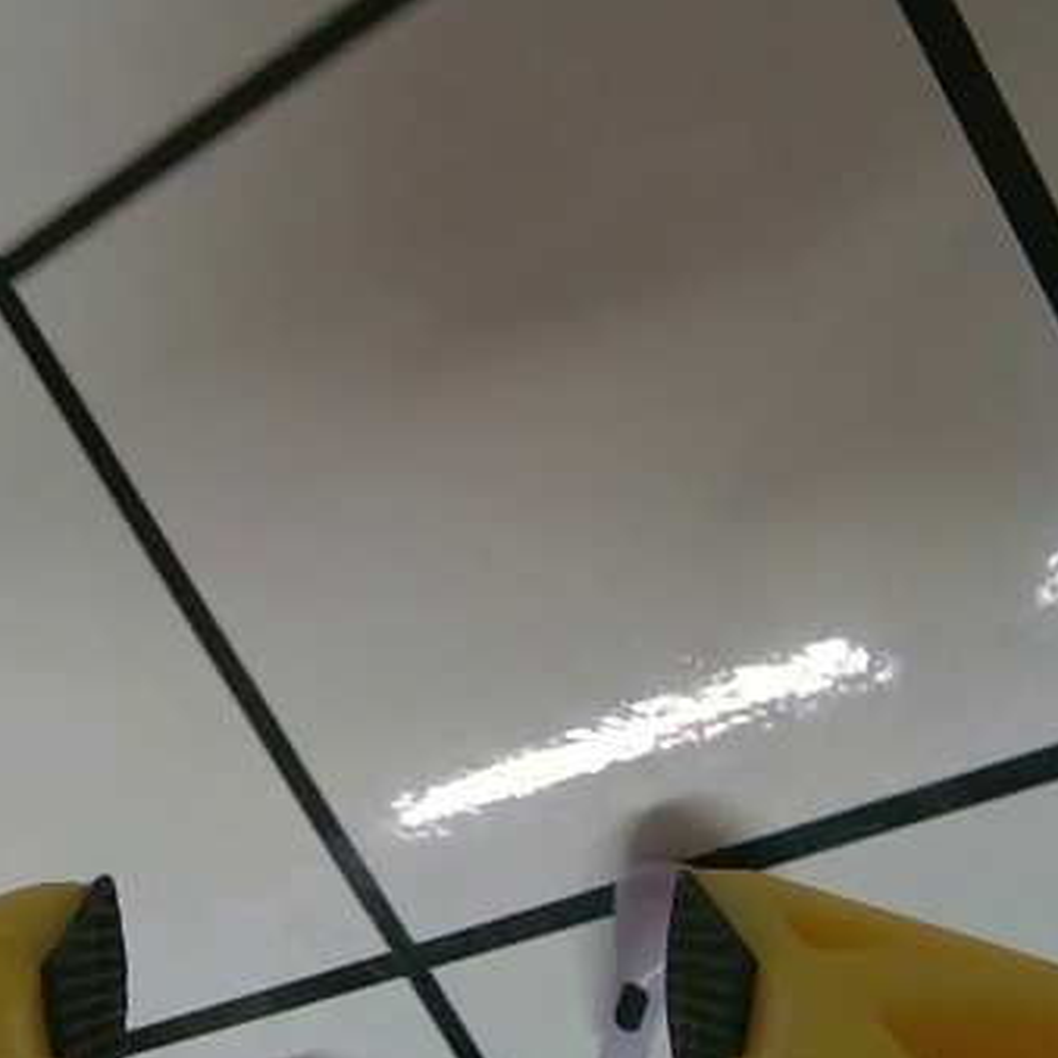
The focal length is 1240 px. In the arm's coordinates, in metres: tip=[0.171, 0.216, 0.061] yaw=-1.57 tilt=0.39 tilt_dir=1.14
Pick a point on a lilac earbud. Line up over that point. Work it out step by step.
Lilac earbud: at (633, 1012)
Spot straight below the gripper: (546, 660)
Gap right in the image: about 0.013 m
Gap up in the image: about -0.035 m
Image right, in the arm's axes = (cos(yaw), sin(yaw)) = (cos(-1.57), sin(-1.57)) = (0.001, -1.000)
Image up, in the arm's axes = (-sin(yaw), cos(yaw)) = (1.000, 0.001)
Move = gap right * image right + gap up * image up = 0.013 * (0.001, -1.000) + (-0.035) * (1.000, 0.001) = (-0.035, -0.013) m
Target = tip + move = (0.171, 0.216) + (-0.035, -0.013) = (0.136, 0.203) m
Distance to move = sqrt((-0.035)^2 + (-0.013)^2) = 0.037 m
Lined up before the move (within 0.02 m)? 0.037 >= 0.02, so no
